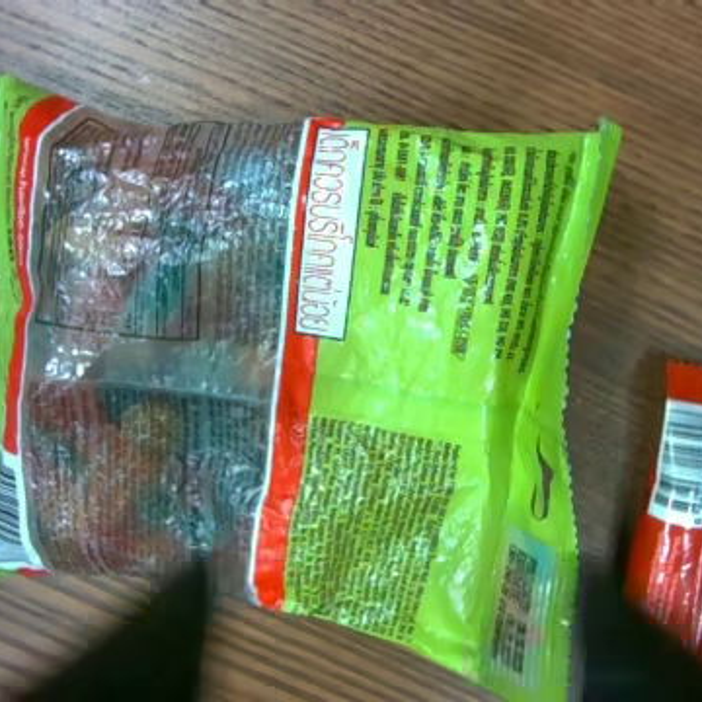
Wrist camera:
Q1. Suppose the camera were aimed squarely at the barcode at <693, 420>. Which way, right or left, should it pan to center the pale green packet at <381, 242>?
A1. Left

Q2. To line the barcode up horizontally with the pale green packet at <381, 242> in the image, which way should it not slide, left or right?
A2. Right

